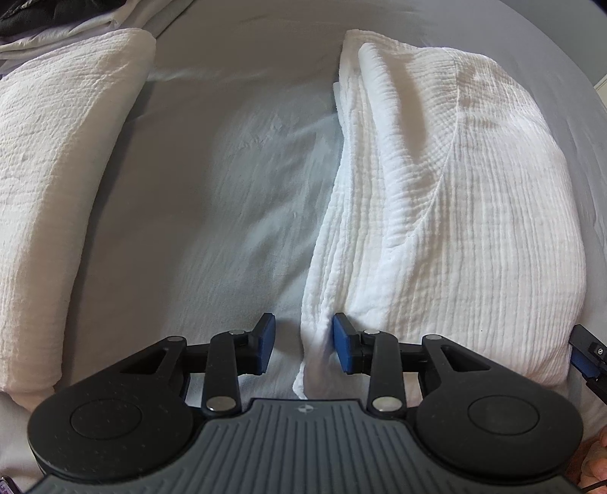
Which is closer: the spot at (259, 82), the folded white crinkled garment at (455, 228)?
The folded white crinkled garment at (455, 228).
depth from camera for the spot at (464, 222)
About 15.4 cm.
At what distance from the camera does the grey bed sheet at (208, 209) appear?
About 16.7 cm.
